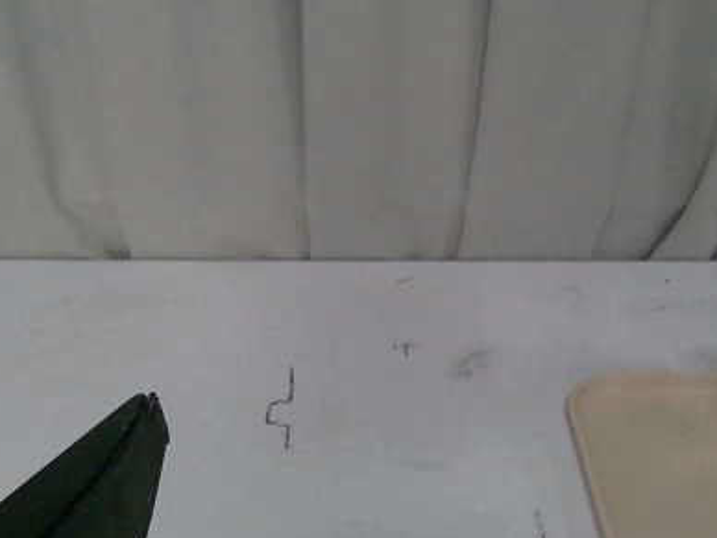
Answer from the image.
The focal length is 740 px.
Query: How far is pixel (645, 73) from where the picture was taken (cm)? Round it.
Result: 48 cm
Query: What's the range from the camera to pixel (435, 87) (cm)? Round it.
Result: 48 cm
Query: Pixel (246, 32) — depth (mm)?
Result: 458 mm
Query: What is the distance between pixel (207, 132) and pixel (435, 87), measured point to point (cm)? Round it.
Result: 16 cm
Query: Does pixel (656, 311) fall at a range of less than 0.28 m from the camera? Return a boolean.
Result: false
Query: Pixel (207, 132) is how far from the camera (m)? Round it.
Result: 0.50 m
